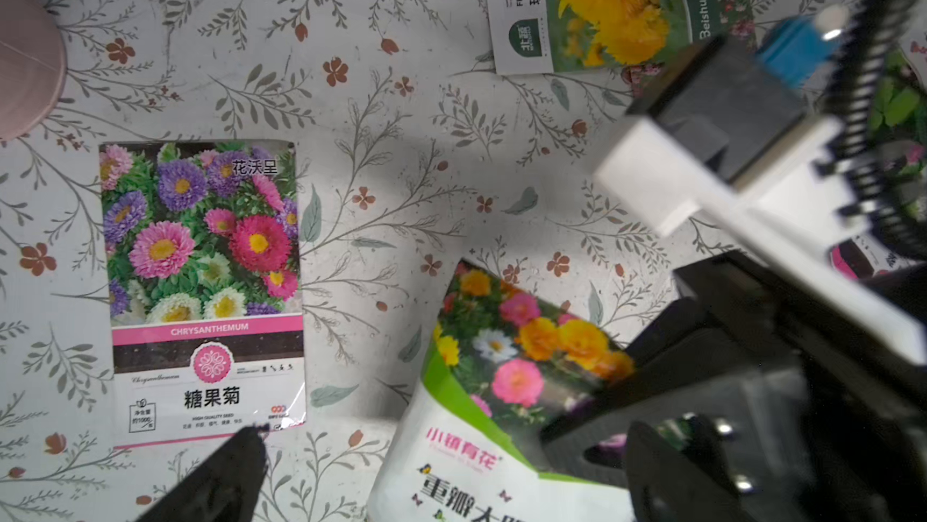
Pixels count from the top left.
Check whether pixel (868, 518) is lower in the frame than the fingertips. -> Yes.
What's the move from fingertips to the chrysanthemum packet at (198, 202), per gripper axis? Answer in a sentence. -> The end effector reaches the chrysanthemum packet at (198, 202) with its fingertips after moving 150 mm to the left, 4 mm up and 151 mm forward.
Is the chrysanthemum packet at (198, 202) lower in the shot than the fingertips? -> No.
